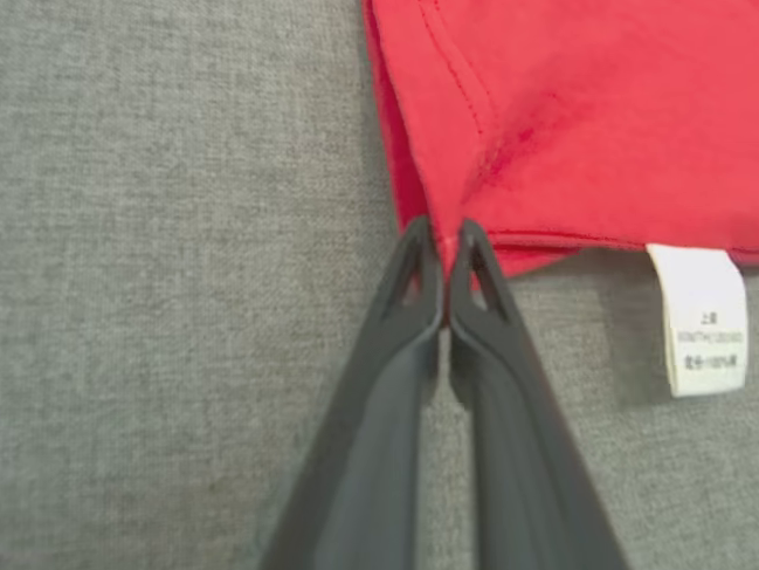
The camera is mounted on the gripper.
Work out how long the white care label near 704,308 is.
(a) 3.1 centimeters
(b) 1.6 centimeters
a
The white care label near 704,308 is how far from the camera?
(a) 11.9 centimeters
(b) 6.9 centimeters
a
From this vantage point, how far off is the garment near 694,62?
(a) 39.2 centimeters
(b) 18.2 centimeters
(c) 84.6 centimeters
b
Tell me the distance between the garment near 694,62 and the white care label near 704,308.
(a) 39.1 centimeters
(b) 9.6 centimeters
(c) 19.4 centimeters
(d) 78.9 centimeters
b
